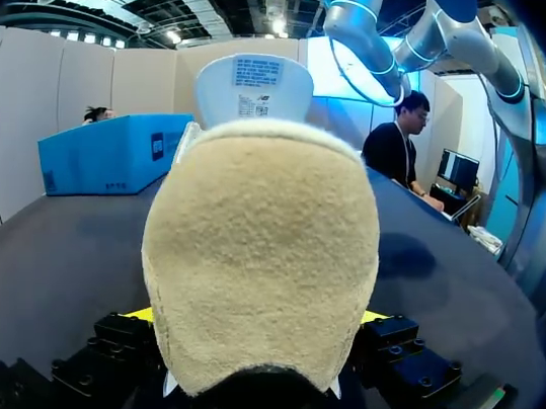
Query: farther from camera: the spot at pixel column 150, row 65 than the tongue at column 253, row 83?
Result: Yes.
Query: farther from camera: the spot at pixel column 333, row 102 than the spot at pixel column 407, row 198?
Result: Yes.
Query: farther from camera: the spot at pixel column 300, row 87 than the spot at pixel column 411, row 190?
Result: No.
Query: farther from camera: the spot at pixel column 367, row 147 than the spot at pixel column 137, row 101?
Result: No.
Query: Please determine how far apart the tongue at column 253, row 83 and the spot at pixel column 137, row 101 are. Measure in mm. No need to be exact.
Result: 2606 millimeters.
